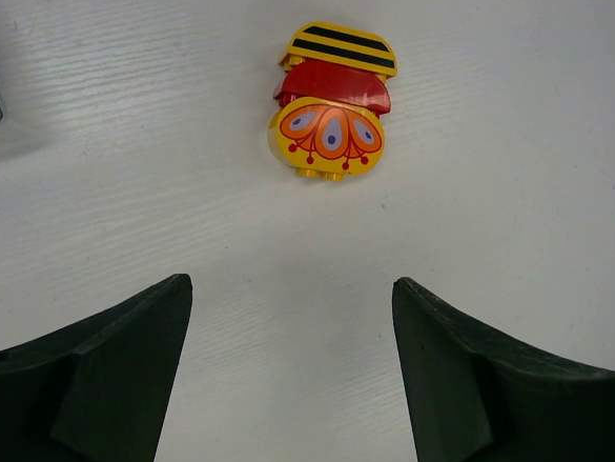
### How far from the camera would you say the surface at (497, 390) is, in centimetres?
6.7 centimetres.

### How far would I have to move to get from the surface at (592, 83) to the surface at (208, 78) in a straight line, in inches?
10.7 inches.

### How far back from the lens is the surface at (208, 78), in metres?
0.235 metres.

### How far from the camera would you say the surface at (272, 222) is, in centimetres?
25.7 centimetres.

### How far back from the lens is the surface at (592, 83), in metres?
0.298 metres.

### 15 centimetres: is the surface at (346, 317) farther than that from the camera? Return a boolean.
True

